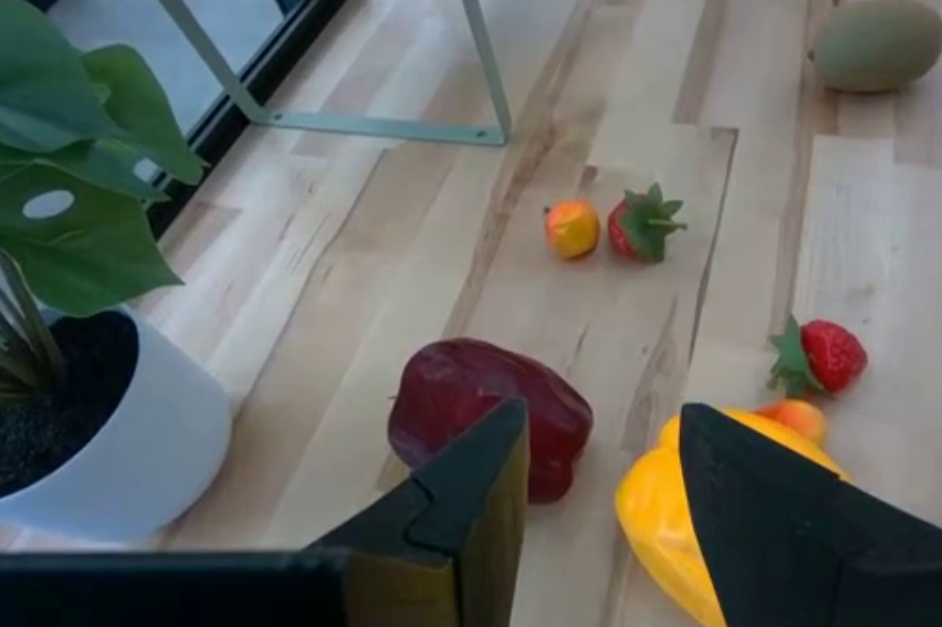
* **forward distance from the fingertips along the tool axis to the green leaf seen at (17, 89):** 0.085 m
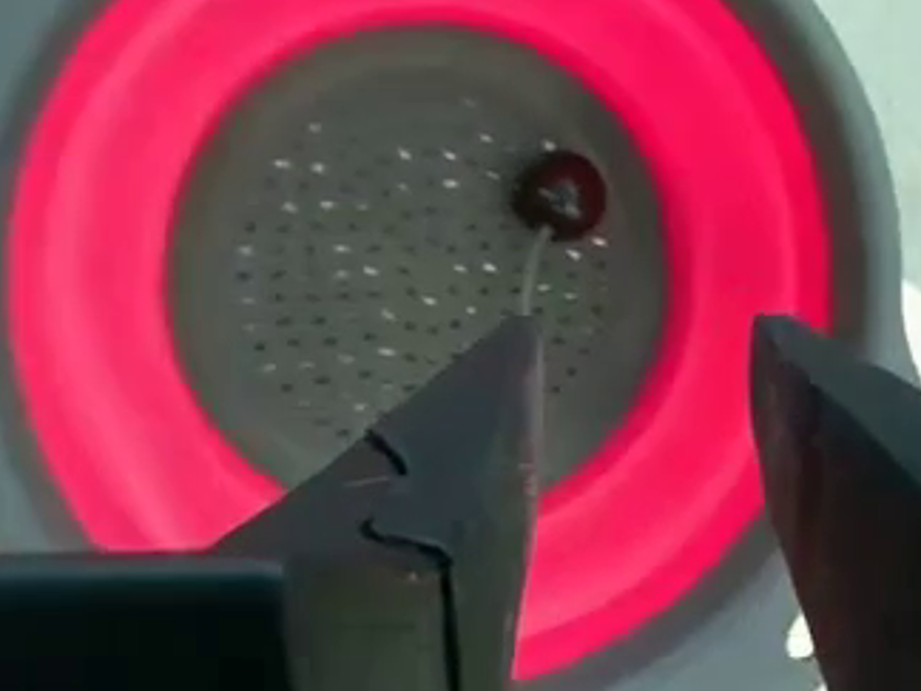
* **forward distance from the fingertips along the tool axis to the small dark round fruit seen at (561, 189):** 0.157 m
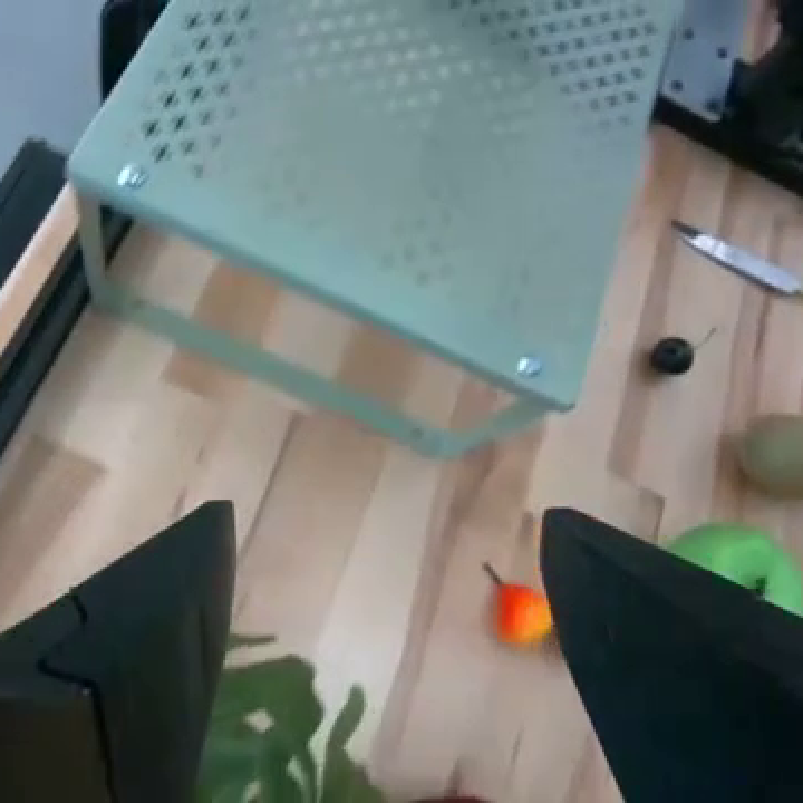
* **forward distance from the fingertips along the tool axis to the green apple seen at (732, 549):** 0.228 m
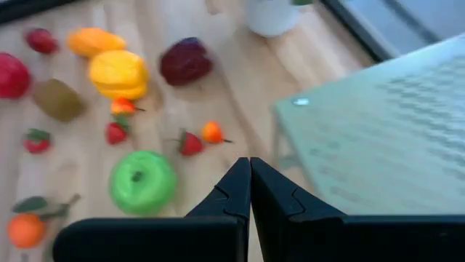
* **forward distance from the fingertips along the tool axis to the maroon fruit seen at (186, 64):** 0.270 m
